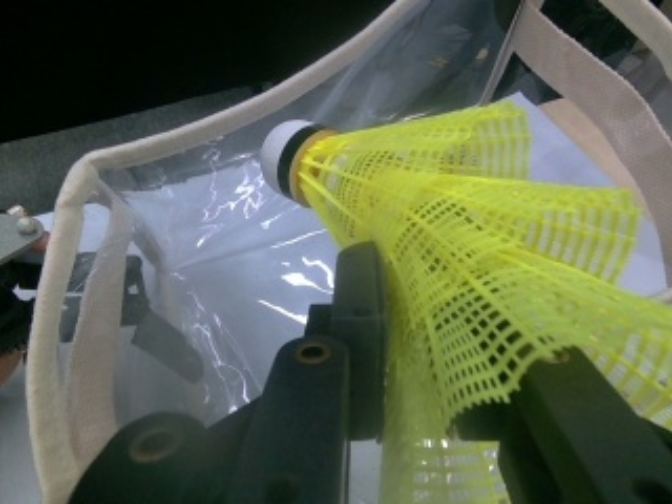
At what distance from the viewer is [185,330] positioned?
1.028ft

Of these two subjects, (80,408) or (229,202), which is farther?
(229,202)

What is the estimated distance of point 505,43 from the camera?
0.838 ft

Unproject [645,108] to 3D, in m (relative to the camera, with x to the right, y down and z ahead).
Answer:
(0.138, -0.064, 0.194)

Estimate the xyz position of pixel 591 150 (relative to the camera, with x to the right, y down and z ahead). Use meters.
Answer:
(0.256, -0.102, 0.440)

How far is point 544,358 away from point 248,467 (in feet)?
0.145

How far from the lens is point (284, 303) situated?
32.8 centimetres

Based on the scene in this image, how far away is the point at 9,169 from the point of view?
1.215 meters

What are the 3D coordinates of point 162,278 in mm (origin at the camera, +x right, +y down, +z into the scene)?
(-124, 19, 337)

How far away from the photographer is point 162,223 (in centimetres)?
36.7

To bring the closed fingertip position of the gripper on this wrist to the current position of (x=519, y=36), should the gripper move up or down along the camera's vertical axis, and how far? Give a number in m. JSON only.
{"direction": "up", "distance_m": 0.125}

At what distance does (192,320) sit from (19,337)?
11.7 centimetres

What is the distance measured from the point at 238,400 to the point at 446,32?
250 millimetres

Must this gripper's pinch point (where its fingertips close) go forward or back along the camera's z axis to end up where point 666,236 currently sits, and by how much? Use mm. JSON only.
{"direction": "forward", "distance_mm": 74}

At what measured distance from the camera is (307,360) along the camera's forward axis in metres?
0.069

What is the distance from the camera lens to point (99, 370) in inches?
6.97

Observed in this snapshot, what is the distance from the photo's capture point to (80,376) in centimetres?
16.7

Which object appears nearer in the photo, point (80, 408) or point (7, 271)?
point (80, 408)

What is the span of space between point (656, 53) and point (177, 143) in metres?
0.186

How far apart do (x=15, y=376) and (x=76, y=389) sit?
0.176 m

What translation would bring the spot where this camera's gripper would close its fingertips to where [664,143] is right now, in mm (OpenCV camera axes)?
(125, -53, 73)

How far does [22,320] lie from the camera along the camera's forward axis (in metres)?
0.207

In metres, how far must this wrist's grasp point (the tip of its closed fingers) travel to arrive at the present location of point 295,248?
0.248

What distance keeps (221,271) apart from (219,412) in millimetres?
102

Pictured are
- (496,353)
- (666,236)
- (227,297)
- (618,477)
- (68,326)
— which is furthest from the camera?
(227,297)

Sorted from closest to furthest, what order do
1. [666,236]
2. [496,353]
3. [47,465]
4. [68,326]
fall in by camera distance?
[496,353] < [47,465] < [666,236] < [68,326]

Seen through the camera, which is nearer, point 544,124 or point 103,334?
point 103,334
